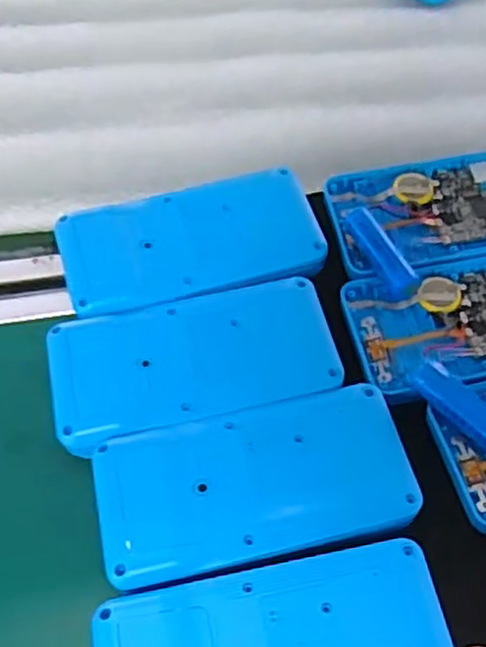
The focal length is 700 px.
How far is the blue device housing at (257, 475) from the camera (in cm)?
27.1
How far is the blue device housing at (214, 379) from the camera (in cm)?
30.0
